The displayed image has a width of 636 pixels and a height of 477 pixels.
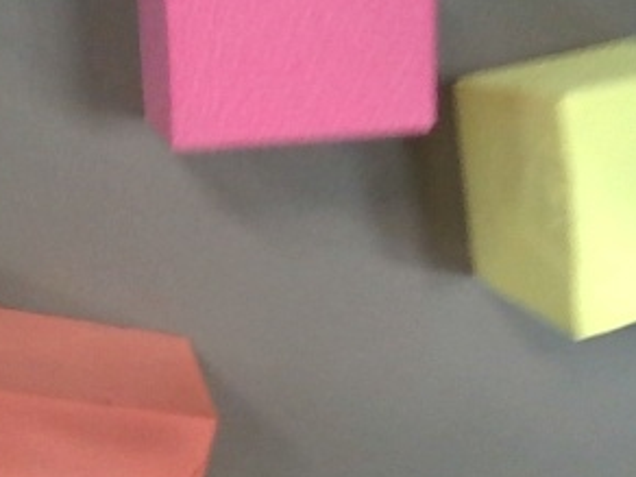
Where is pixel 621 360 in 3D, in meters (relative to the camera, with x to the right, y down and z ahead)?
(0.103, 0.042, 0.294)

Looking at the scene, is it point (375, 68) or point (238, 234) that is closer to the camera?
point (375, 68)

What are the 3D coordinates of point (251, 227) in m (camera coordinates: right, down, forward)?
(-0.020, -0.003, 0.248)

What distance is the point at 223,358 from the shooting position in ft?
0.834

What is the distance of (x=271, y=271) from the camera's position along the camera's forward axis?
0.253 metres

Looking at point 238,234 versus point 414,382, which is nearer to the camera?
point 238,234

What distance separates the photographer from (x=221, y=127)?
18.0 cm

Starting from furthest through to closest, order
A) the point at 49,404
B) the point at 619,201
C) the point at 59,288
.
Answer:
the point at 59,288 → the point at 619,201 → the point at 49,404

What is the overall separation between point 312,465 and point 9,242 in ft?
0.388

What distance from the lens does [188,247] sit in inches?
9.59

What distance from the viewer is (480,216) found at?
25.8 cm

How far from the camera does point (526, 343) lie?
0.926 feet

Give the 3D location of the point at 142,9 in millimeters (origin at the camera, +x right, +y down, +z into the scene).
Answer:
(-44, -57, 212)

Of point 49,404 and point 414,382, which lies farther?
point 414,382

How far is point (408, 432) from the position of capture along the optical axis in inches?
10.94

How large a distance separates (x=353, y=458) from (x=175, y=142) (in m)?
0.139

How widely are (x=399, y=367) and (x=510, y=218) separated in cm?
6.2

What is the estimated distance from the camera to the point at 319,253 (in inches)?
10.06

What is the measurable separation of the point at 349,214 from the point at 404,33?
78 mm

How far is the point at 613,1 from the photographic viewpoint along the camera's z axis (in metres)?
0.264

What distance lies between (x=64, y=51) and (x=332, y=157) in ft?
0.266

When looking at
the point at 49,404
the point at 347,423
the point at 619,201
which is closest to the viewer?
the point at 49,404
